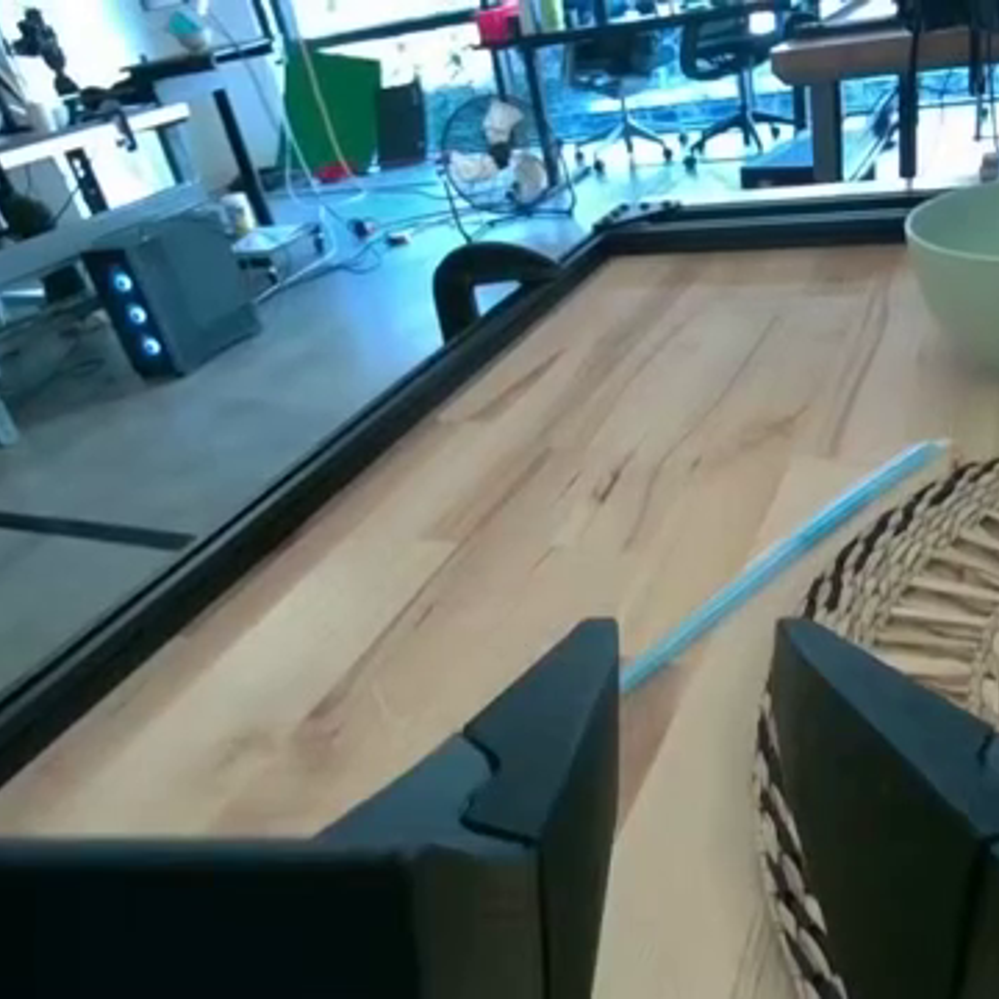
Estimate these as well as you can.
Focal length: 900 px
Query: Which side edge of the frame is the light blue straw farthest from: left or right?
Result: Left.
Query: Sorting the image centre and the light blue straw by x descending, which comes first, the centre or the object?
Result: The object.
